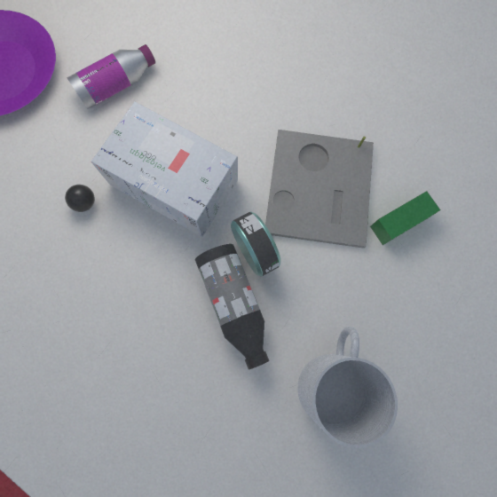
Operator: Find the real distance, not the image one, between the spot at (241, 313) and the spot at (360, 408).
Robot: 20 cm
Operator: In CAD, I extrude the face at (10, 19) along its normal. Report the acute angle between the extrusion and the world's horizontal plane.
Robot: 60 deg
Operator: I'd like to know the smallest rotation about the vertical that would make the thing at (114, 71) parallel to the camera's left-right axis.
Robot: 34 deg
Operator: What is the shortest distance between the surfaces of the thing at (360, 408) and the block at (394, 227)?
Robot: 14 cm
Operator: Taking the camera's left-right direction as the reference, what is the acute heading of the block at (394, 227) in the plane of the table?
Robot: 30 deg
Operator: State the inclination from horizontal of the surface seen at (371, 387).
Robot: 90 deg
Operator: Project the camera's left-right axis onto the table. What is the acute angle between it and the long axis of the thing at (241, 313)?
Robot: 68 deg
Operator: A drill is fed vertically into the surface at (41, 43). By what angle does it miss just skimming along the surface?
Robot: 60 deg
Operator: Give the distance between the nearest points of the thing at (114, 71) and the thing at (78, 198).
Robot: 13 cm
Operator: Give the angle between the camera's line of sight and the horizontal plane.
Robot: 77 deg
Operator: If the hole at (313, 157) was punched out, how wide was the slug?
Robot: 5 cm
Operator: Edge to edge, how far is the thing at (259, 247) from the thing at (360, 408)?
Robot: 11 cm
